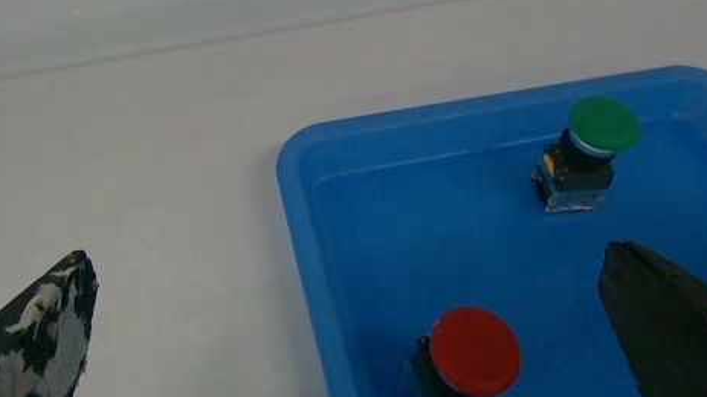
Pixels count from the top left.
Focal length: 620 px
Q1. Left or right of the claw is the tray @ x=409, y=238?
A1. Right

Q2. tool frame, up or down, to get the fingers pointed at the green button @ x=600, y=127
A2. Down

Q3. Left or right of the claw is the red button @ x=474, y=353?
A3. Right

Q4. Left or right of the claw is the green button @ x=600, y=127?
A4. Right

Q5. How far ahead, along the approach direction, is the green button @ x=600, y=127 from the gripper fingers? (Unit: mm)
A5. 223 millimeters

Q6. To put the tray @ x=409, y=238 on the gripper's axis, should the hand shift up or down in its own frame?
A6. Down

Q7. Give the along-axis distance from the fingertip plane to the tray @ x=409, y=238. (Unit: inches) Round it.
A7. 9 inches

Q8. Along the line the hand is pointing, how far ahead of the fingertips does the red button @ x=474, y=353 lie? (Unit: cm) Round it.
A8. 10 centimeters

